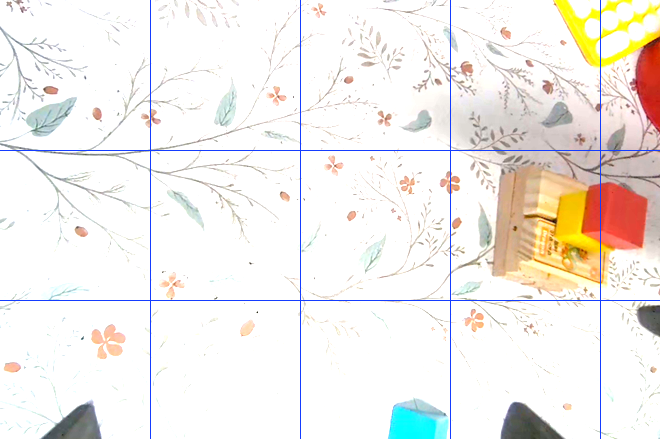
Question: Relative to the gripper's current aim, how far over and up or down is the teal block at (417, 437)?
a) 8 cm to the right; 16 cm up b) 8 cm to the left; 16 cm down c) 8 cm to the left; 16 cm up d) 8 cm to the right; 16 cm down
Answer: d

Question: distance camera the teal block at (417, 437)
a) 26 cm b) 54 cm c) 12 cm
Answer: a

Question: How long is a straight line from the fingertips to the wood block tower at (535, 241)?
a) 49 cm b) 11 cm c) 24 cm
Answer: c

